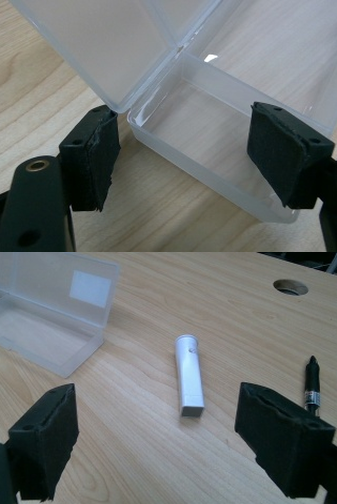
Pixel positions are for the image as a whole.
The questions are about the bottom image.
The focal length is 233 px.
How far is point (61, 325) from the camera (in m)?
0.302
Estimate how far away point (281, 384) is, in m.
0.233
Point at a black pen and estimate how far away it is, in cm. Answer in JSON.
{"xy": [311, 383], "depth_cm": 22.3}
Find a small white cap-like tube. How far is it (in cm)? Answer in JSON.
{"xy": [189, 377], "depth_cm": 21.4}
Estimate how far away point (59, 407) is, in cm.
8.0
